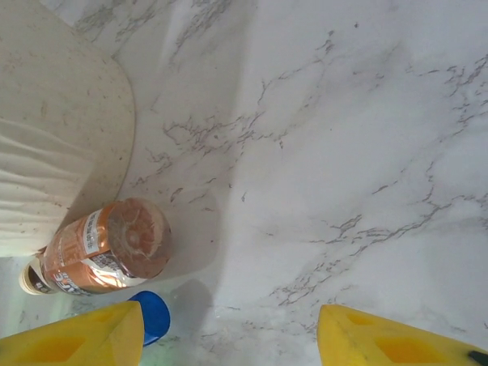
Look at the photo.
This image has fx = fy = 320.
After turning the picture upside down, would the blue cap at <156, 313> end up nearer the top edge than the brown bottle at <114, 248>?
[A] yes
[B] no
A
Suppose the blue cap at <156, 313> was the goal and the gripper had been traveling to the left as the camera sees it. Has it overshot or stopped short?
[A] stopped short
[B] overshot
A
